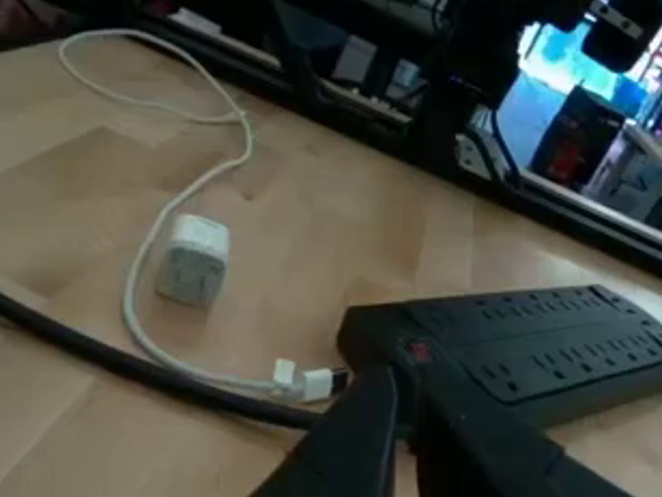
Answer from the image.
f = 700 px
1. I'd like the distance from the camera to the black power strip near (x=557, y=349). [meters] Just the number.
0.422
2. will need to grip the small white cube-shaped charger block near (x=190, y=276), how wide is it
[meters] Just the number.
0.031
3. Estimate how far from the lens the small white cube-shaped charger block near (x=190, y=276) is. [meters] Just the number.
0.355
